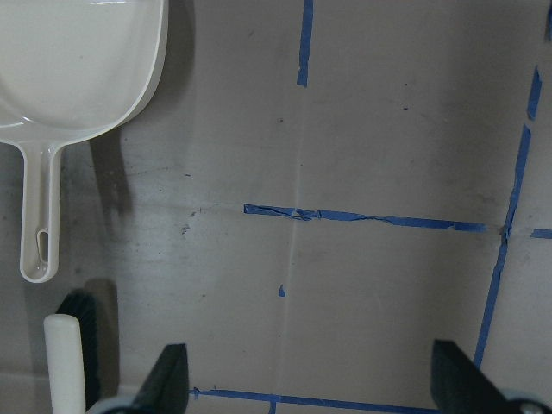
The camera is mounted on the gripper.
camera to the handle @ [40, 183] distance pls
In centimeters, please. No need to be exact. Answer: 37 cm
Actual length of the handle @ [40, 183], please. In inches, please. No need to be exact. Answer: 5 in
